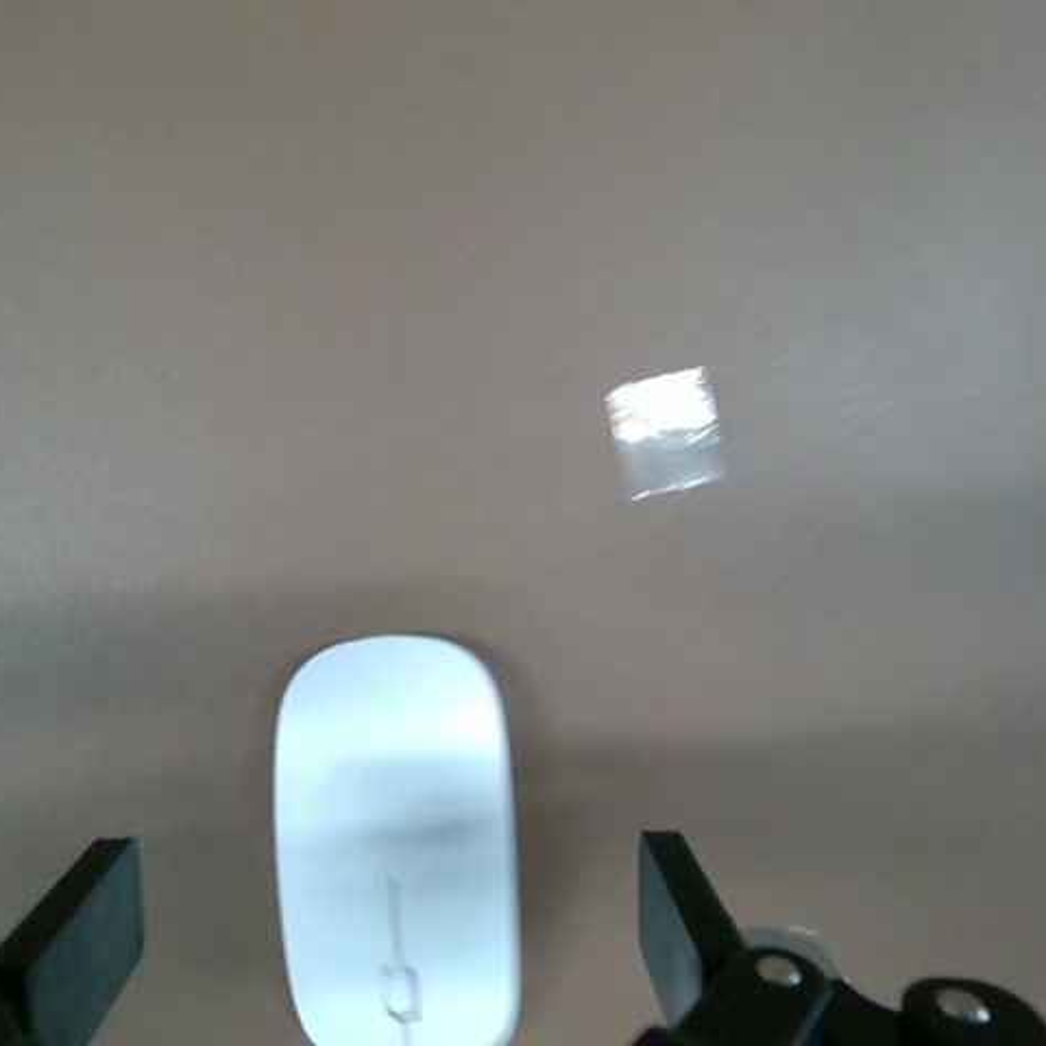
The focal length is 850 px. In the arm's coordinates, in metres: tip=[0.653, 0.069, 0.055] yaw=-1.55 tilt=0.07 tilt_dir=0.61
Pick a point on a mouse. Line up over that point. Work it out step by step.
Mouse: pixel (393, 763)
Going straight down, the gripper lands at: (415, 769)
Offset right in the image ~ -0.006 m
Offset up in the image ~ 0.001 m
Image right, in the arm's axes = (cos(yaw), sin(yaw)) = (cos(-1.55), sin(-1.55)) = (0.021, -1.000)
Image up, in the arm's axes = (-sin(yaw), cos(yaw)) = (1.000, 0.021)
Move = offset right * image right + offset up * image up = -0.006 * (0.021, -1.000) + 0.001 * (1.000, 0.021) = (0.001, 0.006) m
Target = tip + move = (0.653, 0.069) + (0.001, 0.006) = (0.654, 0.075) m
Length of the move = sqrt(0.001**2 + 0.006**2) = 0.006 m
Lined up before moving (within 0.02 m)? 0.006 < 0.02, so yes
